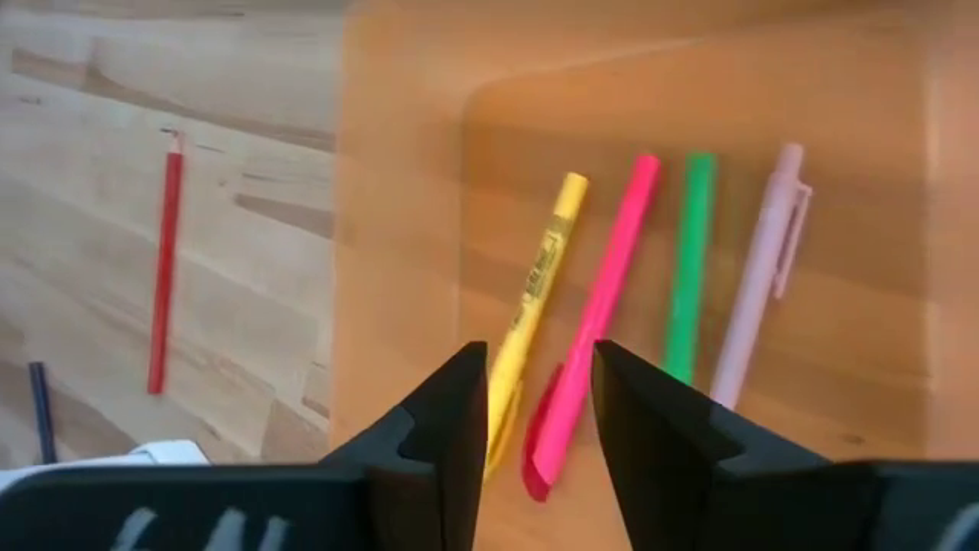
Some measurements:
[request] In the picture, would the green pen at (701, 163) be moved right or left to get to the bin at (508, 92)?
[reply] left
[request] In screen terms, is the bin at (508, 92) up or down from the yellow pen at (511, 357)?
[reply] up
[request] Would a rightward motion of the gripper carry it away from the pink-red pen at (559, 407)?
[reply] no
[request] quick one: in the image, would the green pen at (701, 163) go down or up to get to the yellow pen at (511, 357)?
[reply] down
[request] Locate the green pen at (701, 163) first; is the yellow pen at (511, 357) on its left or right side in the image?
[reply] left
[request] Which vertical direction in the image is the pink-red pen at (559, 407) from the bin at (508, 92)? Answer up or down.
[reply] down
